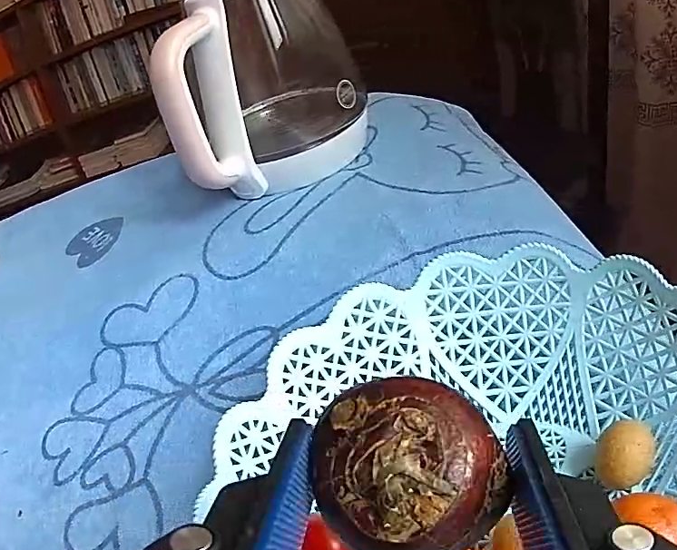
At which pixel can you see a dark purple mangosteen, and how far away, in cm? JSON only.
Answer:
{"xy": [410, 458], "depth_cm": 9.6}

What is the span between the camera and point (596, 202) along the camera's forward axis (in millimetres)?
1160

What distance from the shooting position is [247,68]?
1.344ft

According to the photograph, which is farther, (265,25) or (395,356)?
(265,25)

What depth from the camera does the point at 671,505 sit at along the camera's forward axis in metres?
0.146

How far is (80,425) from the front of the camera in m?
0.294

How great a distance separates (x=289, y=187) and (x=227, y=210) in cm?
5.4

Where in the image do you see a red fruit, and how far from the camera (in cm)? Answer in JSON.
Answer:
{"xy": [322, 549], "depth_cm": 16.4}

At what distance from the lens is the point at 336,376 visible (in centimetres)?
23.3

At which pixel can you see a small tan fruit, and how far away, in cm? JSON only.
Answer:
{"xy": [626, 453], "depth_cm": 17.7}

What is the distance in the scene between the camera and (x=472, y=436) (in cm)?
10.0

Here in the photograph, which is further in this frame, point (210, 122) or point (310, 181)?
point (310, 181)

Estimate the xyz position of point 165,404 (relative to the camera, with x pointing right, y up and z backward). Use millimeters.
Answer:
(-96, -69, -290)

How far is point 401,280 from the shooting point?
32.0cm

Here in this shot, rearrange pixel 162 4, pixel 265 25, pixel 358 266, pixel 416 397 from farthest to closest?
pixel 162 4
pixel 265 25
pixel 358 266
pixel 416 397

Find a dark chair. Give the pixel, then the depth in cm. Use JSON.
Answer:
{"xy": [531, 0], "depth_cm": 106.1}

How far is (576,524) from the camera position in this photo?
74 mm

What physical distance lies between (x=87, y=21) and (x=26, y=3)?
0.260 m

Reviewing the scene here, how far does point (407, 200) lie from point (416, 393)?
0.966ft

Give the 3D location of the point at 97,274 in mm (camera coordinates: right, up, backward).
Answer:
(-196, 2, -424)

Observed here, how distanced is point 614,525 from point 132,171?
59.6 centimetres
